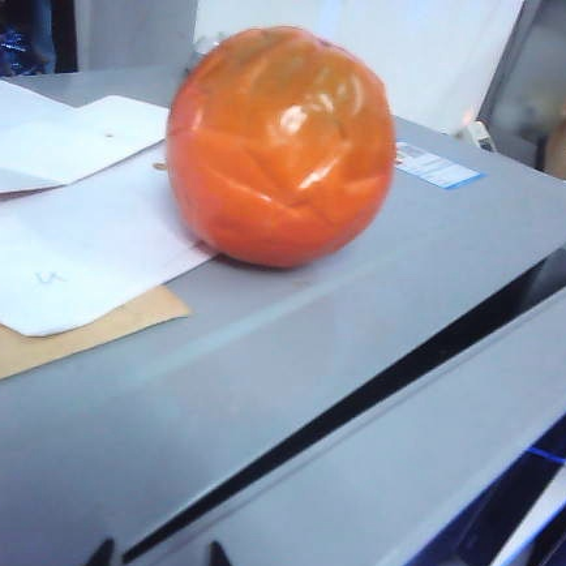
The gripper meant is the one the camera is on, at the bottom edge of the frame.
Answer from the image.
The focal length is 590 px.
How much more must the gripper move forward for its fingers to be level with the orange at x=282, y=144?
About 0.103 m.

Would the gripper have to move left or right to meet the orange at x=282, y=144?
That's right.

